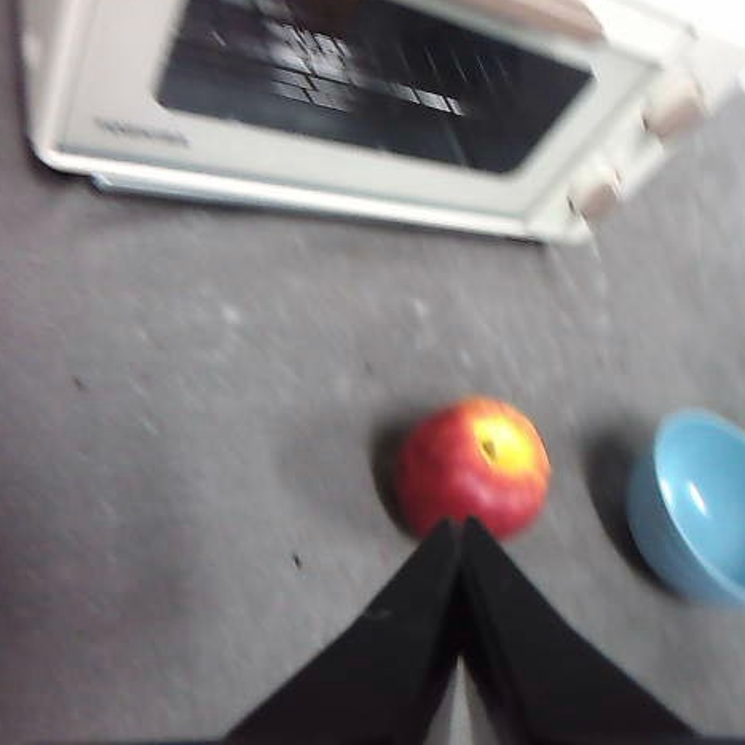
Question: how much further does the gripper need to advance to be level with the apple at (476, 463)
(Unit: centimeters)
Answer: about 19.1 cm

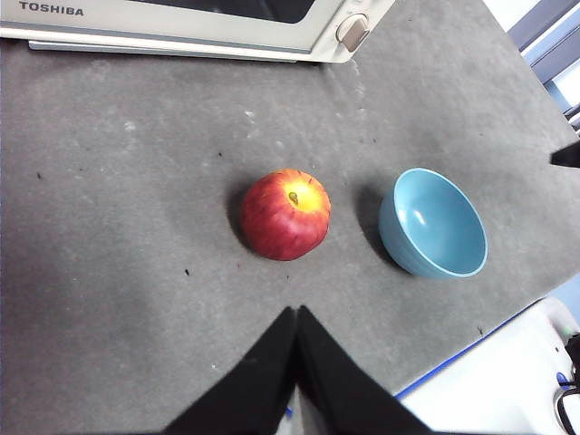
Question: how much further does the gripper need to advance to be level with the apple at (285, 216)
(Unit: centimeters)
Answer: about 19.2 cm

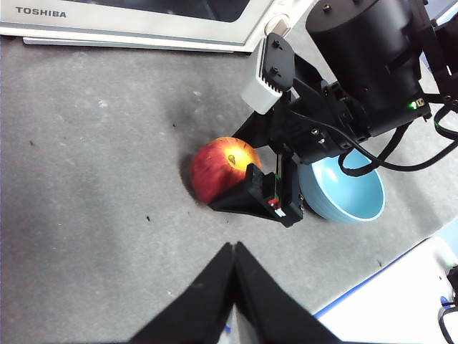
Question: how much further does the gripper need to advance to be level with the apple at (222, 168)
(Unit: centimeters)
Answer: about 19.2 cm

